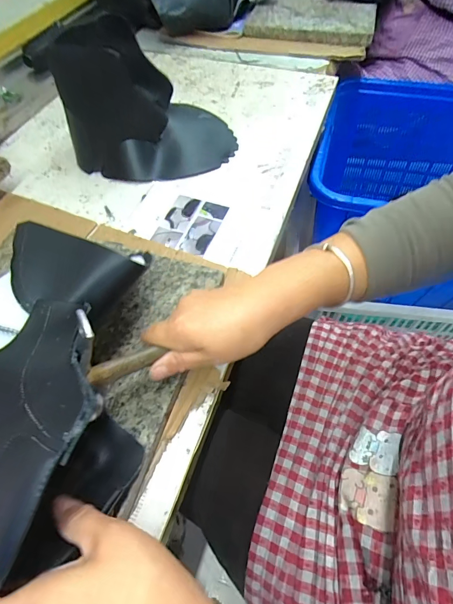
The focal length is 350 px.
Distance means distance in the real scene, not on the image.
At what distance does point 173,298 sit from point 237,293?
0.407 feet

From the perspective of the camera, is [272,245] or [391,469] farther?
[272,245]

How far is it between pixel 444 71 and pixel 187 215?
99.3 centimetres

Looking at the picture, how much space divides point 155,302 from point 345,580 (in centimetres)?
32.7

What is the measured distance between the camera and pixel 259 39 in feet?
2.706

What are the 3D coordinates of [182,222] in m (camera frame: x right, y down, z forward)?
(-0.065, -0.116, 0.509)

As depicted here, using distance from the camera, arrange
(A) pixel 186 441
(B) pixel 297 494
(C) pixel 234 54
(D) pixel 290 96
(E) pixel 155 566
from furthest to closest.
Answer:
(C) pixel 234 54 > (D) pixel 290 96 > (B) pixel 297 494 > (A) pixel 186 441 > (E) pixel 155 566

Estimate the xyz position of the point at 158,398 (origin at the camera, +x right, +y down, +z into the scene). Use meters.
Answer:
(-0.066, 0.095, 0.341)

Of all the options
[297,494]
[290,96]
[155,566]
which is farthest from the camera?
[290,96]

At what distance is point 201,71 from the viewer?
30.00 inches

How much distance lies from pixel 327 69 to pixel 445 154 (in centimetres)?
52.7

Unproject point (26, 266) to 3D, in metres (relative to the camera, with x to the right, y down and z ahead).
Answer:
(-0.174, -0.031, 0.303)

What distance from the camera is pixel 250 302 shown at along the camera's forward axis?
0.292 m

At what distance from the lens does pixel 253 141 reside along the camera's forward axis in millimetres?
607

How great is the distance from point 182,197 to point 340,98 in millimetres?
705

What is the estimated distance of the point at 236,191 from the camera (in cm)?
53.9

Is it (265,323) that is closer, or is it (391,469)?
(265,323)

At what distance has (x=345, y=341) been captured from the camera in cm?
47.7

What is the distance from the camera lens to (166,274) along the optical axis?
426 mm

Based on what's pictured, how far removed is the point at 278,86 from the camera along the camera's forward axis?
72.6 cm

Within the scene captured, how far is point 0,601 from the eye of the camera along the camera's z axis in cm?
20.6

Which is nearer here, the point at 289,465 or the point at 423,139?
the point at 289,465

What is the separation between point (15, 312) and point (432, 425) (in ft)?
1.073
